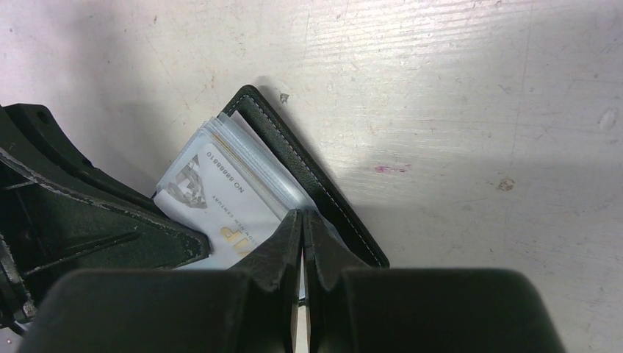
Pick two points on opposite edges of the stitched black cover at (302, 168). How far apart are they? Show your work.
True size ≈ 10.1 cm
Edges: (235, 94), (389, 263)
Apparent size = √((389 - 235)² + (263 - 94)²) = 229 px
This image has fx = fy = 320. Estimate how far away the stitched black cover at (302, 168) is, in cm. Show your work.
Depth = focal length · true size / apparent size = 320 · 10.1 / 229 = 14.1 cm
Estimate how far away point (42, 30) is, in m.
0.215
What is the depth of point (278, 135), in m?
0.140
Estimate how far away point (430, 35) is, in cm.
10.8
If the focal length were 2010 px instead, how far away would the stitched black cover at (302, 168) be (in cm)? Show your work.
Depth = focal length · true size / apparent size = 2010 · 10.1 / 229 = 88.7 cm
